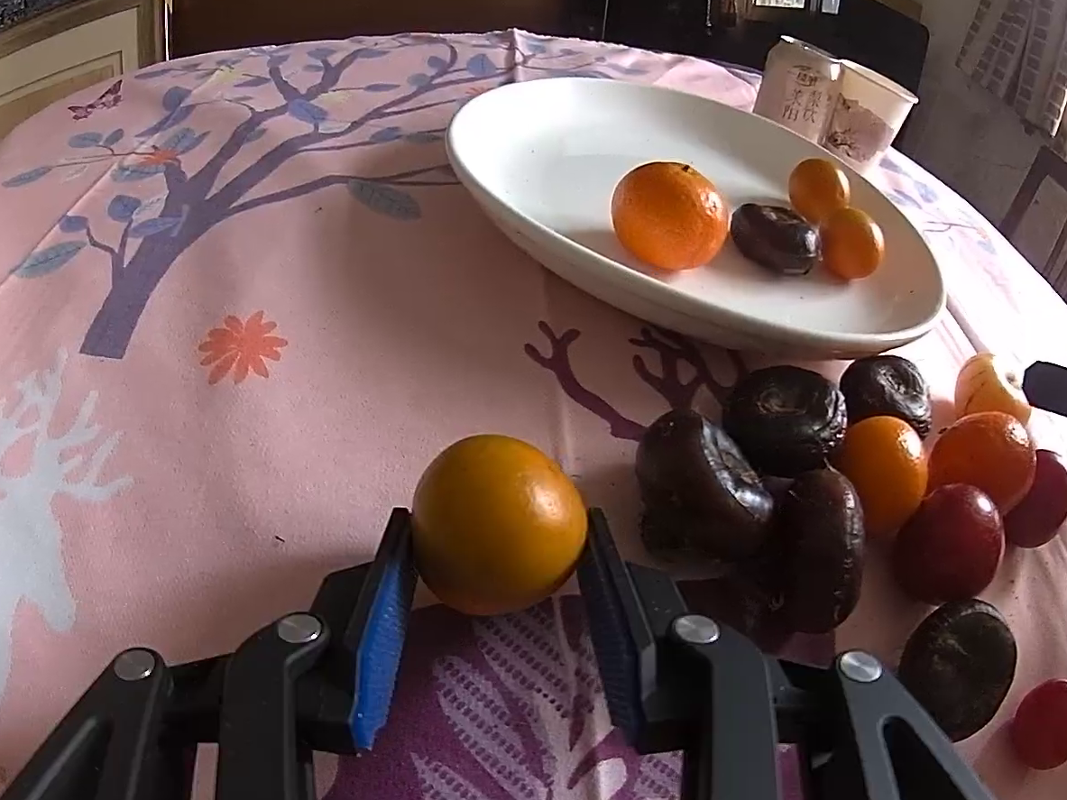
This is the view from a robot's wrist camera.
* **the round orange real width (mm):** 33
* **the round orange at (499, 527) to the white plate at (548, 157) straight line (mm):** 237
